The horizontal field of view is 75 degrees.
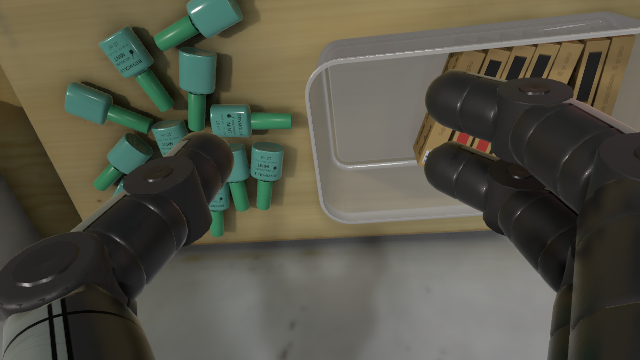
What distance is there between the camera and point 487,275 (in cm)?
42.7

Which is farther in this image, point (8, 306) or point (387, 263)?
point (387, 263)

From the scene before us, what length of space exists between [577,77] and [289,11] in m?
0.24

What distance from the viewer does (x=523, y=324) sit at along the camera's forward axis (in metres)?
0.38

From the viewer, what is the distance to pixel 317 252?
1.573ft

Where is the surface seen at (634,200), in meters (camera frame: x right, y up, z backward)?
(0.046, -0.003, -0.061)

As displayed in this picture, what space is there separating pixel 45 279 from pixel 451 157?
0.10m

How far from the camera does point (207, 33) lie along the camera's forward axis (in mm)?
338

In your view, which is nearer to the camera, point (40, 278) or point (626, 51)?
point (40, 278)

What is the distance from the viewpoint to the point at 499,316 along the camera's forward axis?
1.265 feet

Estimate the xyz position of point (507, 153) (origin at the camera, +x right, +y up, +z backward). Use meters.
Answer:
(0.045, 0.006, -0.101)

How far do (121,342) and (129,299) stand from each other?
0.03 m

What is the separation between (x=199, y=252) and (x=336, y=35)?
0.988 feet

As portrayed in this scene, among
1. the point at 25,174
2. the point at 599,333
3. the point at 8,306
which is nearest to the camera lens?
the point at 599,333

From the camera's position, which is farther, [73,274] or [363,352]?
[363,352]

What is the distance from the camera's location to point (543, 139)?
8.5 centimetres

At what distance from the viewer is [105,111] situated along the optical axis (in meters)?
0.38

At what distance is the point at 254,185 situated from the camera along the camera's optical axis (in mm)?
442

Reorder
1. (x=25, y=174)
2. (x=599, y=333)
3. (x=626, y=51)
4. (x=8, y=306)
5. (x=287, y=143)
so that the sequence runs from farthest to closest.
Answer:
1. (x=25, y=174)
2. (x=287, y=143)
3. (x=626, y=51)
4. (x=8, y=306)
5. (x=599, y=333)

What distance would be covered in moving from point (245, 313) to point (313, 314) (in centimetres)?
6.9

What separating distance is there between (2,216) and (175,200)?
49.5cm

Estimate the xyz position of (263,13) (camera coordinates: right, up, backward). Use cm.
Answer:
(-4.7, 13.8, -34.5)

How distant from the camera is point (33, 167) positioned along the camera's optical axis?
469 mm
